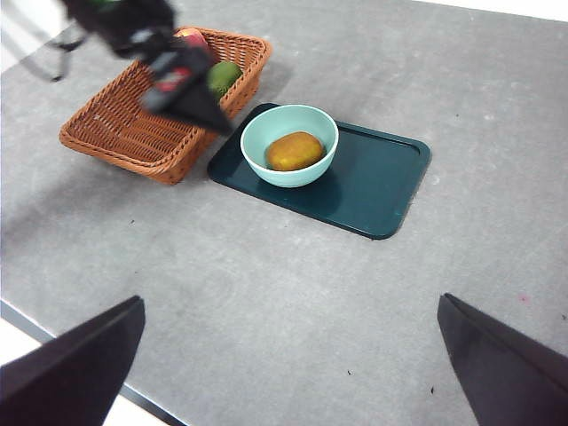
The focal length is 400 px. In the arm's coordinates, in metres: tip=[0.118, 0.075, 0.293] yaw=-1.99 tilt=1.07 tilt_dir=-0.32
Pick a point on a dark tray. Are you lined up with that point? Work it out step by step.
Dark tray: at (364, 193)
Where the gripper would land if lowered straight down: below the picture
Offset right in the picture ≈ 0.046 m
Offset up in the picture ≈ 0.277 m
Picture right, in the arm's axes = (cos(yaw), sin(yaw)) = (cos(-1.99), sin(-1.99)) = (-0.407, -0.913)
Picture up, in the arm's axes = (-sin(yaw), cos(yaw)) = (0.913, -0.407)
Move = offset right · picture right + offset up · picture up = 0.046 · (-0.407, -0.913) + 0.277 · (0.913, -0.407) = (0.234, -0.155) m
Goal = tip + move = (0.118, 0.075) + (0.234, -0.155) = (0.352, -0.080) m
Length of the move = √(0.234² + (-0.155)²) = 0.281 m
Lined up (within 0.02 m)? 0.281 ≥ 0.02, so no
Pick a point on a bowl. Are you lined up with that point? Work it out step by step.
Bowl: at (279, 122)
Where the gripper would land if lowered straight down: below the picture
Offset right in the picture ≈ -0.053 m
Offset up in the picture ≈ 0.370 m
Picture right, in the arm's axes = (cos(yaw), sin(yaw)) = (cos(-1.99), sin(-1.99)) = (-0.407, -0.913)
Picture up, in the arm's axes = (-sin(yaw), cos(yaw)) = (0.913, -0.407)
Move = offset right · picture right + offset up · picture up = -0.053 · (-0.407, -0.913) + 0.370 · (0.913, -0.407) = (0.359, -0.102) m
Goal = tip + move = (0.118, 0.075) + (0.359, -0.102) = (0.477, -0.027) m
Length of the move = √(0.359² + (-0.102)²) = 0.373 m
Lined up (within 0.02 m)? 0.373 ≥ 0.02, so no
